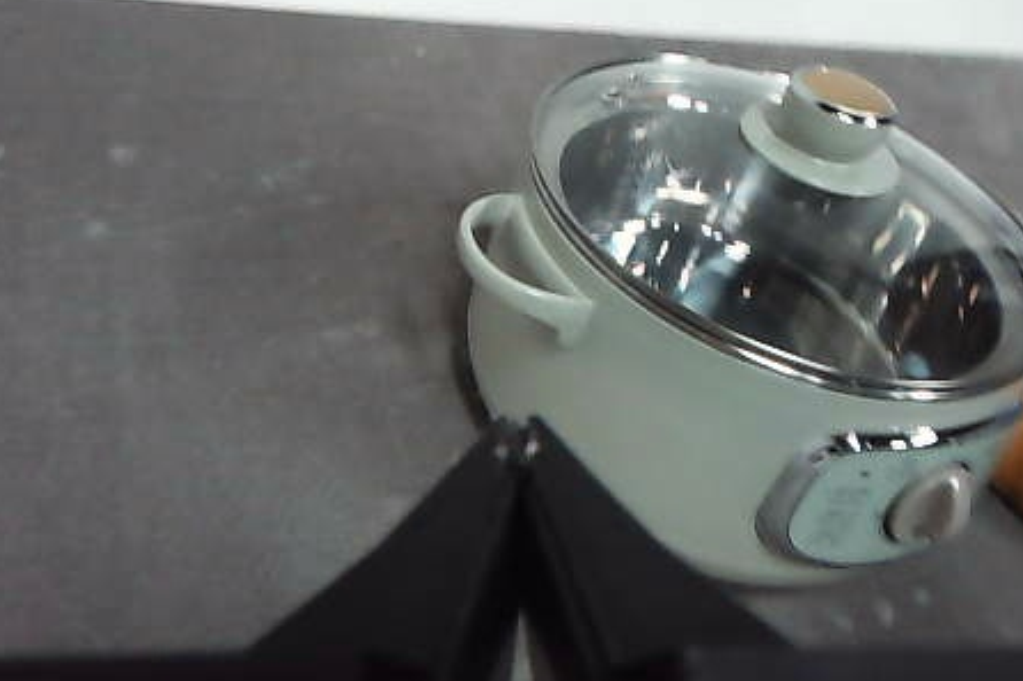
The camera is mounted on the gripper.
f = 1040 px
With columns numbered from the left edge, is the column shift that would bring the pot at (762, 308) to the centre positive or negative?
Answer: negative
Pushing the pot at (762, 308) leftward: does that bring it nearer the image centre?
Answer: yes
